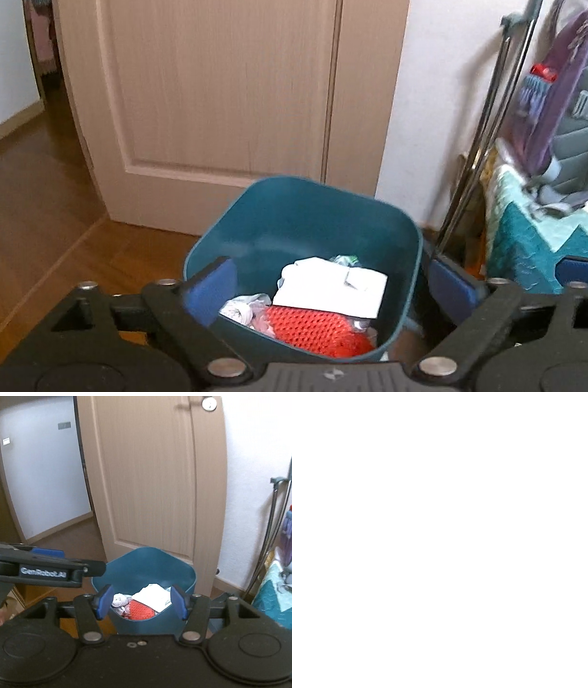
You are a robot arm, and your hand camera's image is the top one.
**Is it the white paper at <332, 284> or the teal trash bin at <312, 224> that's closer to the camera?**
The white paper, I think.

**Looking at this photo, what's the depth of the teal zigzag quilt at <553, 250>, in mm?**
Looks like 510 millimeters.

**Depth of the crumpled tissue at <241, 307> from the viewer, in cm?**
That's 44.4 centimeters.

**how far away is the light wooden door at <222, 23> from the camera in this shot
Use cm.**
Maybe 64.0 centimeters.

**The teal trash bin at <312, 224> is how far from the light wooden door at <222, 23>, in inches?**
Roughly 17.2 inches in a straight line.

